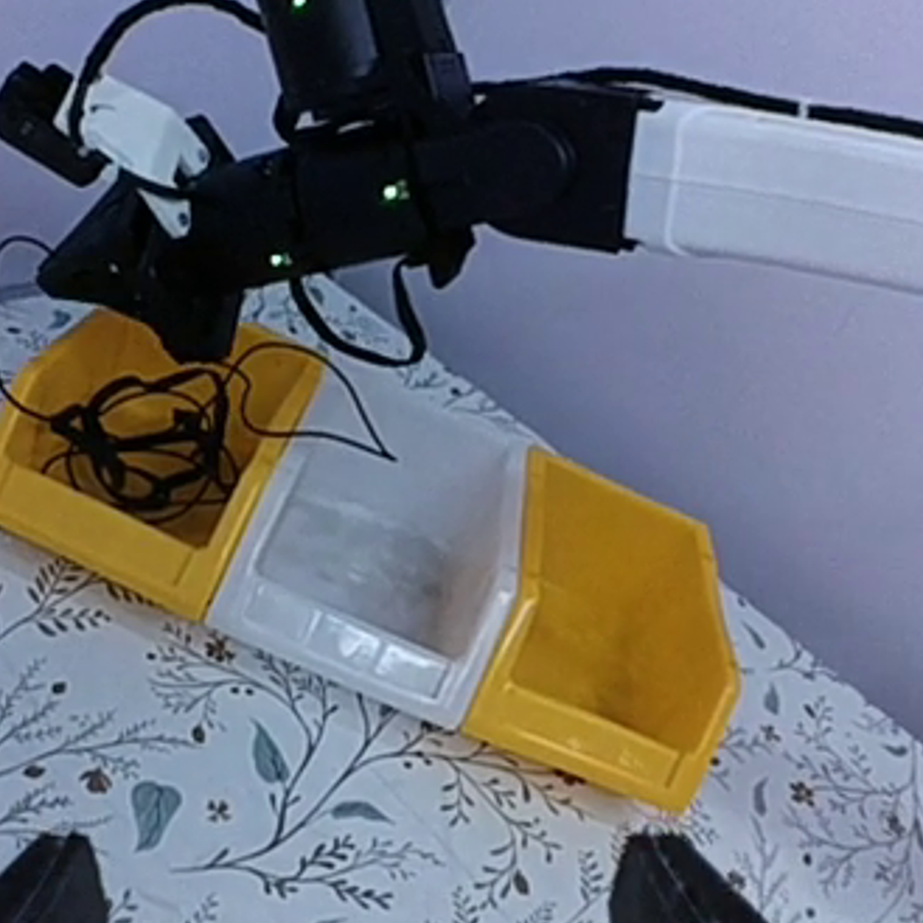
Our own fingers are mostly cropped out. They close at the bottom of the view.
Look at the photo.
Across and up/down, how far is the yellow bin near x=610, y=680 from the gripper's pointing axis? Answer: It's 13.9 centimetres right and 27.0 centimetres down.
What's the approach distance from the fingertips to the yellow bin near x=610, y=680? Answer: The yellow bin near x=610, y=680 is 32.6 centimetres ahead.
